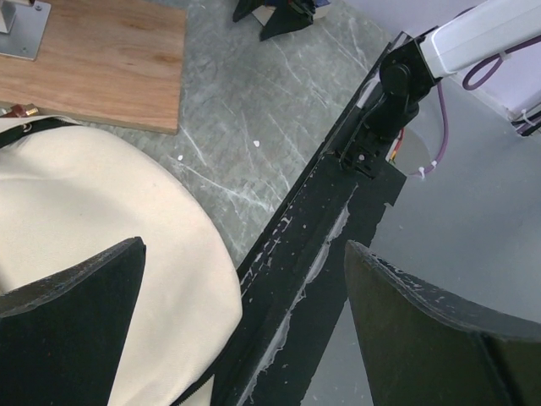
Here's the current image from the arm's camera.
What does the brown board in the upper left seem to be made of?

It seems to be made of wood.

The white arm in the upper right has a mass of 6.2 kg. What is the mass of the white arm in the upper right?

The white arm has a mass of 6.2 kg.

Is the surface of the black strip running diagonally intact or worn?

Worn and scuffed

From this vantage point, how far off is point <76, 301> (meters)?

~0.091 metres

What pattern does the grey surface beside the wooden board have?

It has a marble-like pattern with thin, pale veins.

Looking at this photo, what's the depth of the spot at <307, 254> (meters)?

~0.442 metres

